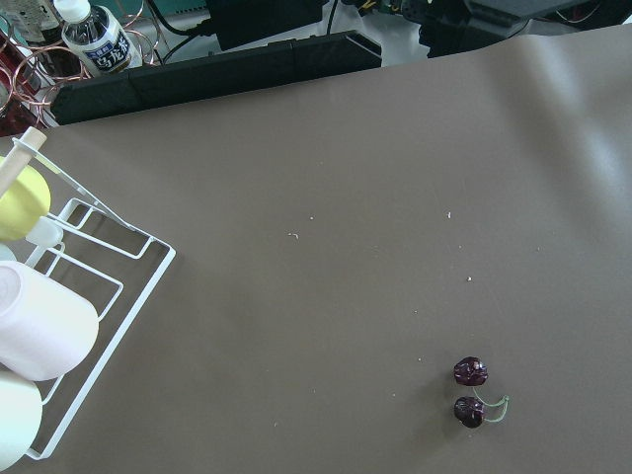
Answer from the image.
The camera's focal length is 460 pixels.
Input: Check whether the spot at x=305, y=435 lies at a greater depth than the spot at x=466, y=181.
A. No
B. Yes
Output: A. No
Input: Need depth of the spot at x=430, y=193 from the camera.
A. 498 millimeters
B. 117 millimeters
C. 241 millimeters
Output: A. 498 millimeters
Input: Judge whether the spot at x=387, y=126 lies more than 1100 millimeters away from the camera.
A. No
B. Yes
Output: A. No
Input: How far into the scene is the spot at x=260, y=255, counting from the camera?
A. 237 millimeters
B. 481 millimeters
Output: B. 481 millimeters
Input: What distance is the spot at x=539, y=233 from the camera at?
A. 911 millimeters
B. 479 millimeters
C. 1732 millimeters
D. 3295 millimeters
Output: B. 479 millimeters
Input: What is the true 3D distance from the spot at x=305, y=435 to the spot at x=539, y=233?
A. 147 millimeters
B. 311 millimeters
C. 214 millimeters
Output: B. 311 millimeters
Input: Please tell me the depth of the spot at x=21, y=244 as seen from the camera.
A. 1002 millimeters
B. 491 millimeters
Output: B. 491 millimeters
